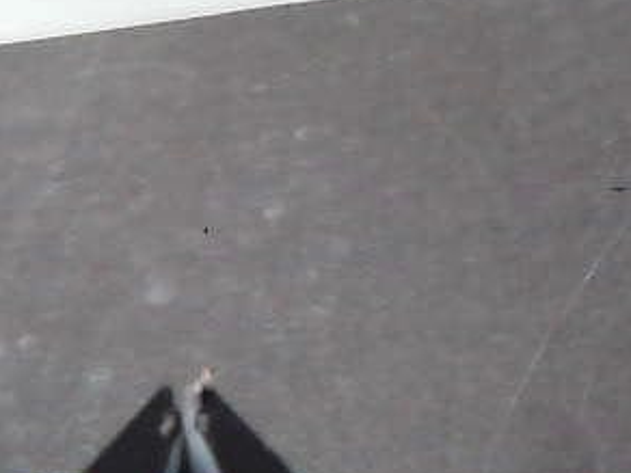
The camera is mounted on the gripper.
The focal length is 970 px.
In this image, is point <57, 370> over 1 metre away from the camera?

nope

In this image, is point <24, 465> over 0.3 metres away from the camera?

yep

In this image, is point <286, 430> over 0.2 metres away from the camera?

yep

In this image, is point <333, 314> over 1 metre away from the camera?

nope

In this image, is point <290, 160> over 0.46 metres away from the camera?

yep

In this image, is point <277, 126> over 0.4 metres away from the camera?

yep

